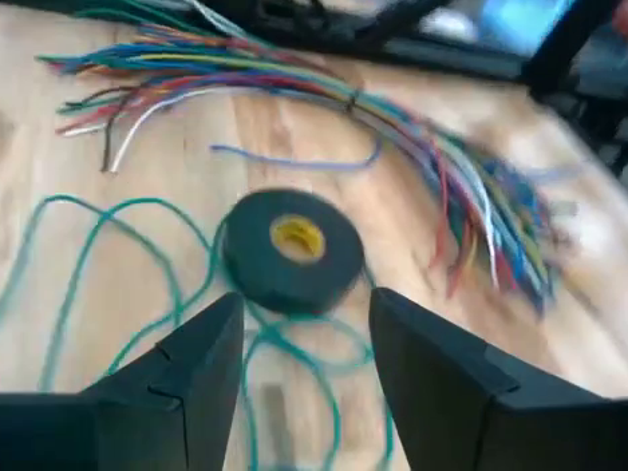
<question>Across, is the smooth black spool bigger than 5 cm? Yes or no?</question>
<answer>yes</answer>
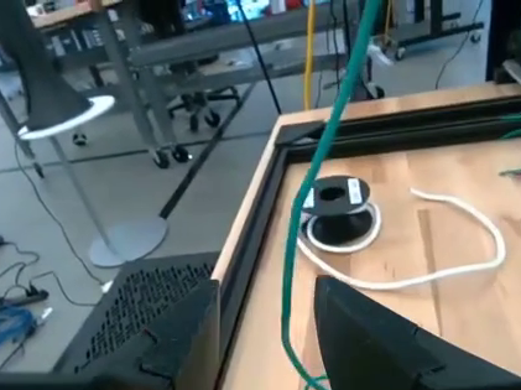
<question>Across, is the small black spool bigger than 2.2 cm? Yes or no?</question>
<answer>yes</answer>
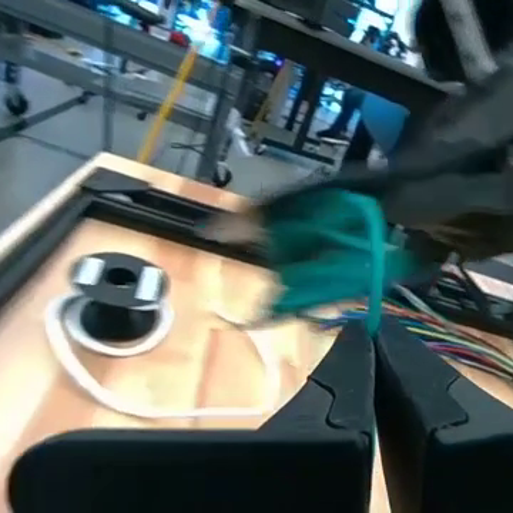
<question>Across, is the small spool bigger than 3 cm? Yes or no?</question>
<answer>yes</answer>
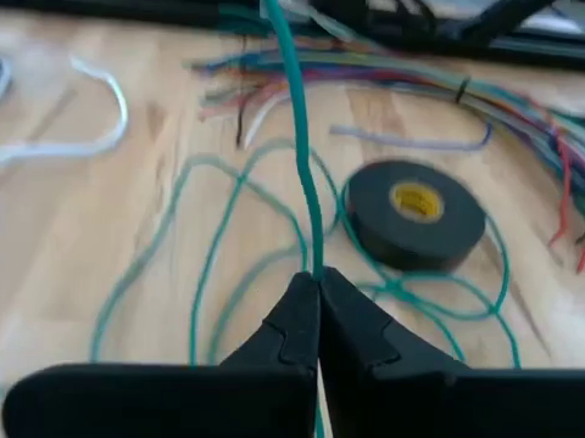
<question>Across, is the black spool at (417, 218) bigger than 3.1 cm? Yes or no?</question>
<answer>yes</answer>
